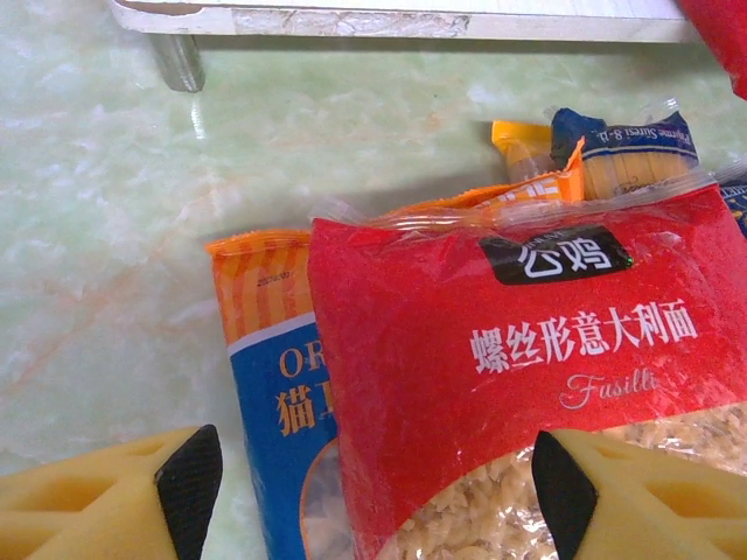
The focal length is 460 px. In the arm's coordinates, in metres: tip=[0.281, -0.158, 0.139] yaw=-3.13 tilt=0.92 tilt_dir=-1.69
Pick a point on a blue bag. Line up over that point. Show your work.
Blue bag: pixel (274, 396)
Spot straight below the gripper: (352, 438)
Offset right in the image ≈ -0.027 m
Offset up in the image ≈ 0.017 m
Image right, in the arm's axes = (cos(yaw), sin(yaw)) = (cos(-3.13), sin(-3.13)) = (-1.000, -0.012)
Image up, in the arm's axes = (-sin(yaw), cos(yaw)) = (0.012, -1.000)
Move = offset right * image right + offset up * image up = -0.027 * (-1.000, -0.012) + 0.017 * (0.012, -1.000) = (0.027, -0.017) m
Goal = tip + move = (0.281, -0.158) + (0.027, -0.017) = (0.308, -0.175) m
Length of the move = sqrt(0.027^2 + (-0.017)^2) = 0.032 m
Lined up already (within 0.02 m)? 0.032 >= 0.02, so no
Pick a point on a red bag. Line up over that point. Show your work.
Red bag: pixel (525, 373)
Spot straight below the gripper: (352, 438)
Offset right in the image ≈ 0.047 m
Offset up in the image ≈ 0.018 m
Image right, in the arm's axes = (cos(yaw), sin(yaw)) = (cos(-3.13), sin(-3.13)) = (-1.000, -0.012)
Image up, in the arm's axes = (-sin(yaw), cos(yaw)) = (0.012, -1.000)
Move = offset right * image right + offset up * image up = 0.047 * (-1.000, -0.012) + 0.018 * (0.012, -1.000) = (-0.047, -0.019) m
Goal = tip + move = (0.281, -0.158) + (-0.047, -0.019) = (0.234, -0.177) m
Length of the move = sqrt((-0.047)^2 + (-0.019)^2) = 0.051 m
Lined up already (within 0.02 m)? 0.051 >= 0.02, so no
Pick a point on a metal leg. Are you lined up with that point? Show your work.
Metal leg: pixel (177, 60)
Spot straight below the gripper: (352, 438)
Offset right in the image ≈ -0.096 m
Offset up in the image ≈ 0.193 m
Image right, in the arm's axes = (cos(yaw), sin(yaw)) = (cos(-3.13), sin(-3.13)) = (-1.000, -0.012)
Image up, in the arm's axes = (-sin(yaw), cos(yaw)) = (0.012, -1.000)
Move = offset right * image right + offset up * image up = -0.096 * (-1.000, -0.012) + 0.193 * (0.012, -1.000) = (0.098, -0.192) m
Goal = tip + move = (0.281, -0.158) + (0.098, -0.192) = (0.379, -0.350) m
Length of the move = sqrt(0.098^2 + (-0.192)^2) = 0.216 m
Lined up (within 0.02 m)? 0.216 >= 0.02, so no
